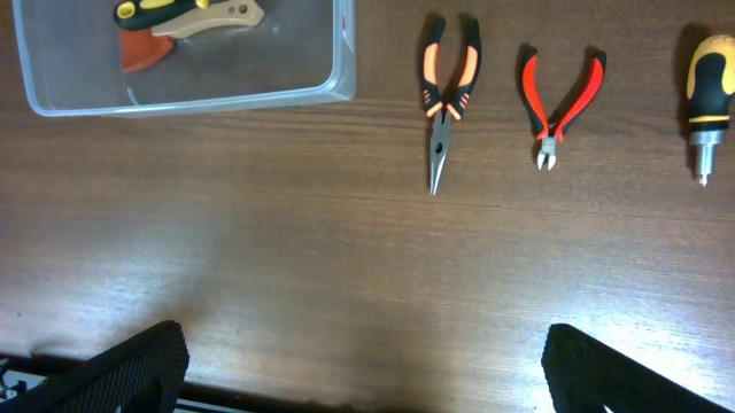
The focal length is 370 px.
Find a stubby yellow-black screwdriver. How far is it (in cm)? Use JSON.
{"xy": [710, 82], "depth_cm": 29.9}
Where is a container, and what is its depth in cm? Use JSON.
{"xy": [279, 63], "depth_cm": 40.3}
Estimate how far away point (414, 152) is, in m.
0.380
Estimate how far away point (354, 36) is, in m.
0.378
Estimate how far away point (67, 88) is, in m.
0.385
